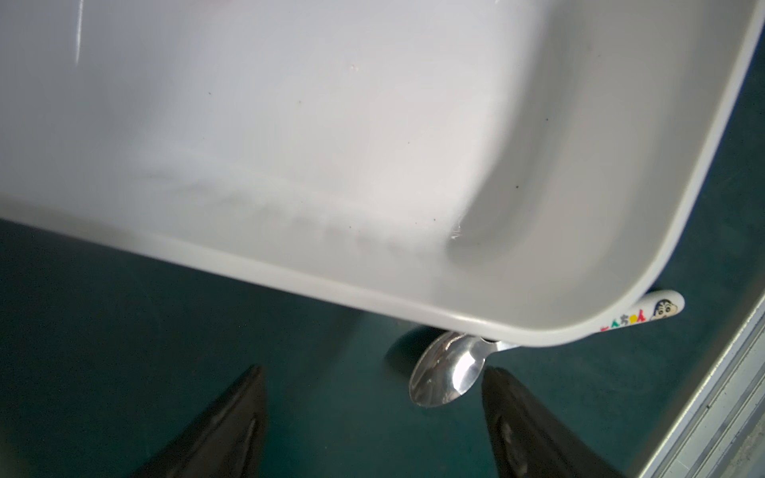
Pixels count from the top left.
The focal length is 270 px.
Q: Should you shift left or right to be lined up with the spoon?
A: Right.
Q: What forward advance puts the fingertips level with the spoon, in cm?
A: About 3.1 centimetres.
